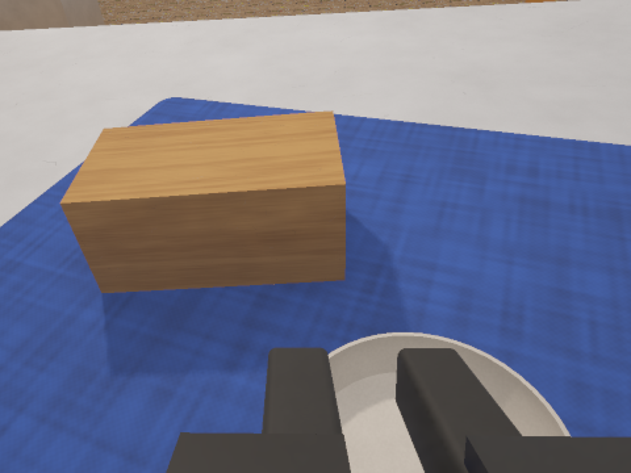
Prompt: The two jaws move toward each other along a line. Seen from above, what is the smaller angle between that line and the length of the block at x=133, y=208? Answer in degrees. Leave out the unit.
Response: 0

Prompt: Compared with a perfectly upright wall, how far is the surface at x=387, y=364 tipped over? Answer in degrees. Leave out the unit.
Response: 22

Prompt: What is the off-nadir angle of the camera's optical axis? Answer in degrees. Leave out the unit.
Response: 49

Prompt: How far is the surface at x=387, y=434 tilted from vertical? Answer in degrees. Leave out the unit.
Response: 90

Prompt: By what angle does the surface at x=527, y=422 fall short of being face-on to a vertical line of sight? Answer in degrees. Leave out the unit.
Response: 70

